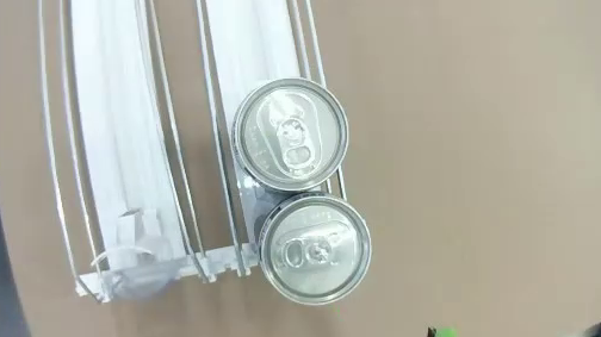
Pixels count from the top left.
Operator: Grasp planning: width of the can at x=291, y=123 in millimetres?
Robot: Around 55 mm
